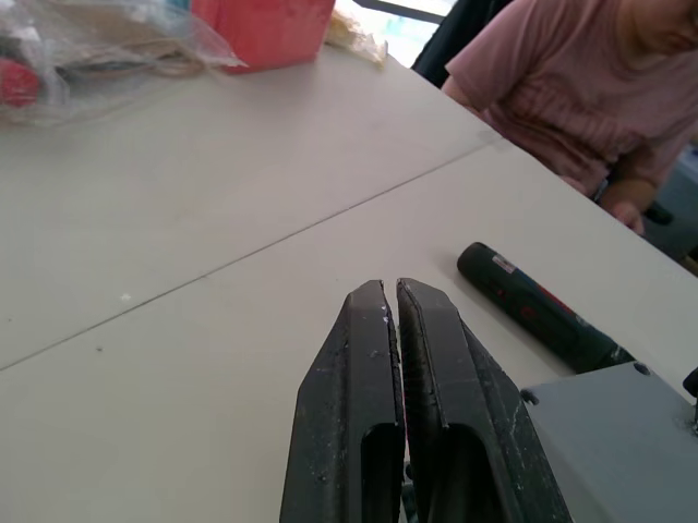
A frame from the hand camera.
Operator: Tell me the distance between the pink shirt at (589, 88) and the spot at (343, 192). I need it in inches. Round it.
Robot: Roughly 27 in.
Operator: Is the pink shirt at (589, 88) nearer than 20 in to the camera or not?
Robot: No.
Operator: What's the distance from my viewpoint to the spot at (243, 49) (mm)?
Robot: The spot at (243, 49) sits about 432 mm away.
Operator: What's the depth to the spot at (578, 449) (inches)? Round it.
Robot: Approximately 5 in.
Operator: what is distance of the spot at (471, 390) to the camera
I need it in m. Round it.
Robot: It's 0.06 m away.
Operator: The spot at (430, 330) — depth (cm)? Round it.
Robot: Approximately 7 cm.
